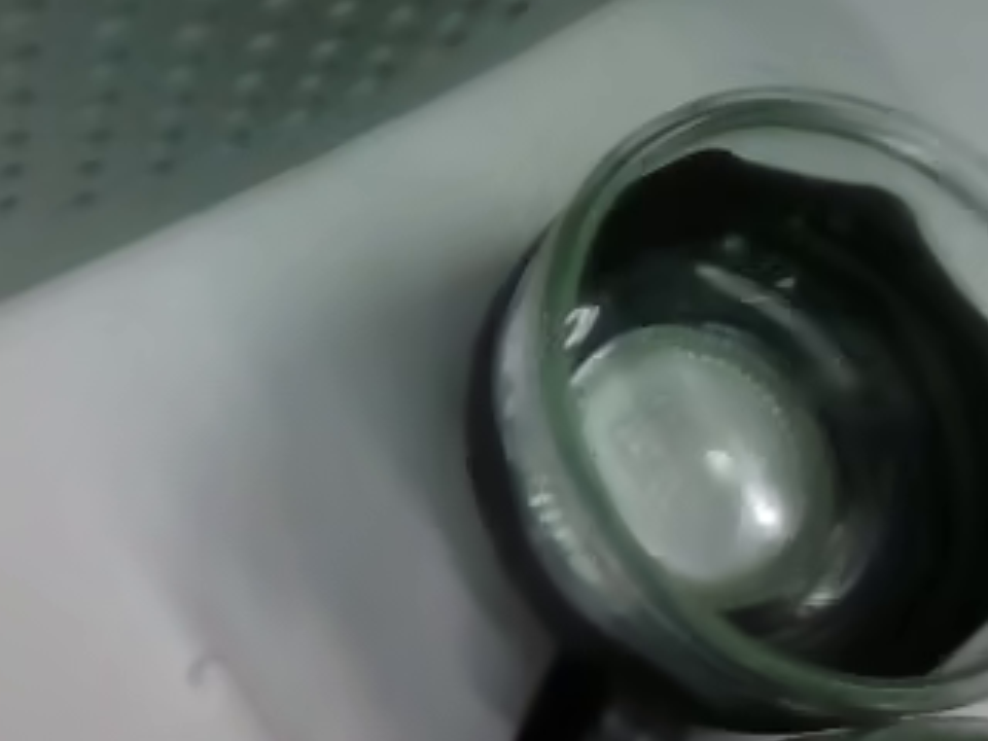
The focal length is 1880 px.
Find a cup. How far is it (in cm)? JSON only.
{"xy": [801, 421], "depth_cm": 26.8}
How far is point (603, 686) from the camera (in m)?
0.22
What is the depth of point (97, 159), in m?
0.21
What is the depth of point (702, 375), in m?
0.27
